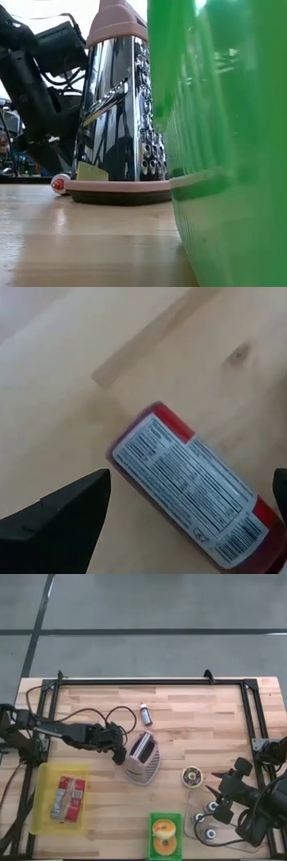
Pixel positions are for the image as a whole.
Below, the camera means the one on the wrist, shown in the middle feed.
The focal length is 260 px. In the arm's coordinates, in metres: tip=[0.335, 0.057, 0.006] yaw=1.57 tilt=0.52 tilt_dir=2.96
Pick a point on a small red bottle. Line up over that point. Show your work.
Small red bottle: pixel (197, 496)
Going straight down, the gripper lands at: (194, 477)
Error right in the picture ~ 0.000 m
Error up in the picture ~ -0.007 m
Picture right, in the arm's axes = (cos(yaw), sin(yaw)) = (cos(1.57), sin(1.57)) = (0.001, 1.000)
Picture up, in the arm's axes = (-sin(yaw), cos(yaw)) = (-1.000, 0.001)
Move = error right * picture right + error up * picture up = 0.000 * (0.001, 1.000) + (-0.007) * (-1.000, 0.001) = (0.007, 0.000) m
Goal = tip + move = (0.335, 0.057) + (0.007, 0.000) = (0.342, 0.057) m
Length of the move = sqrt(0.007**2 + 0.000**2) = 0.007 m
Lined up already (within 0.02 m)? 0.007 < 0.02, so yes
